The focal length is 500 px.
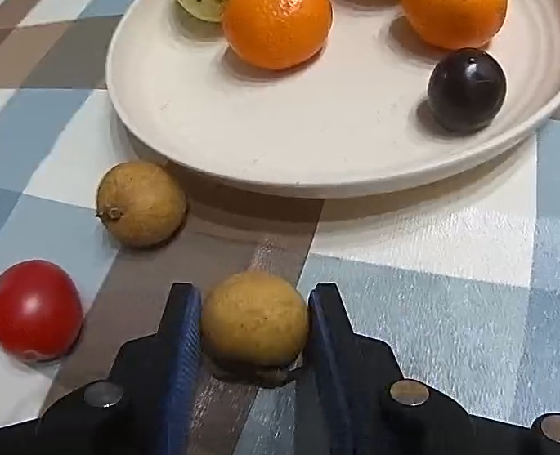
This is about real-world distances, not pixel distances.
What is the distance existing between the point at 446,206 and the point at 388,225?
0.75 inches

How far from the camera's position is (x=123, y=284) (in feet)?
0.530

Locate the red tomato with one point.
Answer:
(33, 310)

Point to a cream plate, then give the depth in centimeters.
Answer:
[197,120], 18.9 centimeters

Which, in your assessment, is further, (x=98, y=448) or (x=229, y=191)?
(x=229, y=191)

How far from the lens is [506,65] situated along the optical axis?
0.167 meters

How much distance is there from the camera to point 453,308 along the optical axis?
0.428ft

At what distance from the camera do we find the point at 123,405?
79mm

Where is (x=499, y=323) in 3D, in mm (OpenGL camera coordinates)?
(59, -27, -125)

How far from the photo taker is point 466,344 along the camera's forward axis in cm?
12.4

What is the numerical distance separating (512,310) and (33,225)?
175mm

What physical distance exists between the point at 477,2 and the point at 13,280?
0.585 feet

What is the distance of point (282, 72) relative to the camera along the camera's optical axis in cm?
19.5

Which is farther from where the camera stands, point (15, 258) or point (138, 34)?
point (138, 34)

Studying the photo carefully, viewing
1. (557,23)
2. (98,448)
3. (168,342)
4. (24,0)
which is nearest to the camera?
(98,448)

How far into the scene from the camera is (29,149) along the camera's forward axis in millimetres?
217

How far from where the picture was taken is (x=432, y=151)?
6.12 inches

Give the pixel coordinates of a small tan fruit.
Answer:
[257, 318]

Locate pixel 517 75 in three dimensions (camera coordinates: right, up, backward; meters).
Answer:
(0.087, 0.053, -0.162)
